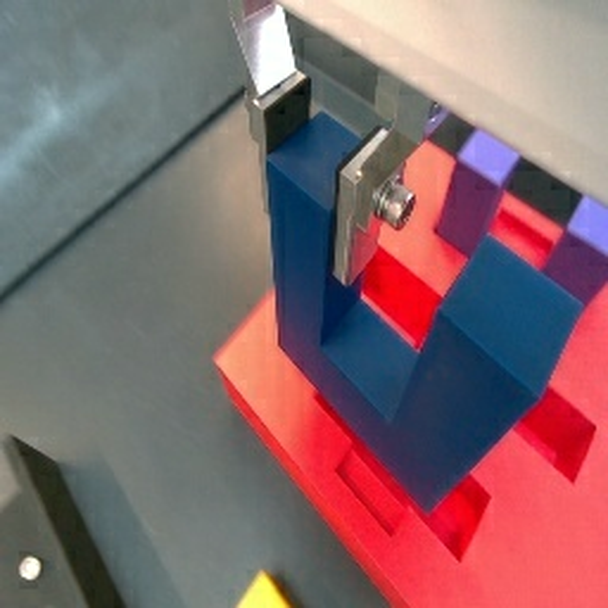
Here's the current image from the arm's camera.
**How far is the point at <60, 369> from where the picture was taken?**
31.3cm

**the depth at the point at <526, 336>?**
10.3cm

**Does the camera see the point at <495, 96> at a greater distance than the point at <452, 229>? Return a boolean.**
false

